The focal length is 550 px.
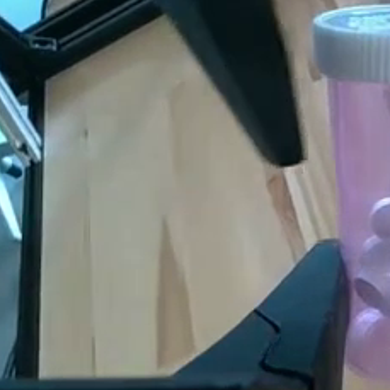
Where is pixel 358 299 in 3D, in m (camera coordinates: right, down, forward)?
(0.027, 0.018, 0.090)

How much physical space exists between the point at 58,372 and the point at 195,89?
0.248m

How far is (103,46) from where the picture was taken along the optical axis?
606 mm

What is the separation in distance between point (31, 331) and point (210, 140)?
0.664 feet

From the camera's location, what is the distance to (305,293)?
0.079 meters

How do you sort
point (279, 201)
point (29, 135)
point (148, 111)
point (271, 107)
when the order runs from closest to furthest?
1. point (271, 107)
2. point (279, 201)
3. point (148, 111)
4. point (29, 135)

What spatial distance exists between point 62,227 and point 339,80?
461mm

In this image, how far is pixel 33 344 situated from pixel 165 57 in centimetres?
27.2

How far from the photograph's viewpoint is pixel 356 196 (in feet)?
0.270

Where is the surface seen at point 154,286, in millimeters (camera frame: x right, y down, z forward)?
(-27, 67, 431)

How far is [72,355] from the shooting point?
0.446 m

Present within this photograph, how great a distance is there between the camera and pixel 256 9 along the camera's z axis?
0.235ft

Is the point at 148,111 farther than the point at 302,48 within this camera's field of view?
Yes

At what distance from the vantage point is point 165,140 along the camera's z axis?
0.495 meters

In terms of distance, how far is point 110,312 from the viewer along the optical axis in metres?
0.443

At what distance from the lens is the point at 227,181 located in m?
0.436

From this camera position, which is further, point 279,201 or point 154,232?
point 154,232

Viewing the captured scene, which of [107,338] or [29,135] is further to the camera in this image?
[29,135]

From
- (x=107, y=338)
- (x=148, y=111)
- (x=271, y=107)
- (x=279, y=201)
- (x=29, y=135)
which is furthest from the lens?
(x=29, y=135)

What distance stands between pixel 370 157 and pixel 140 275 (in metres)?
0.377

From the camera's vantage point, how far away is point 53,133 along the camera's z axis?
58.4 cm

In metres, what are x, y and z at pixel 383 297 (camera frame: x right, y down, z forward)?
(0.030, 0.017, 0.086)
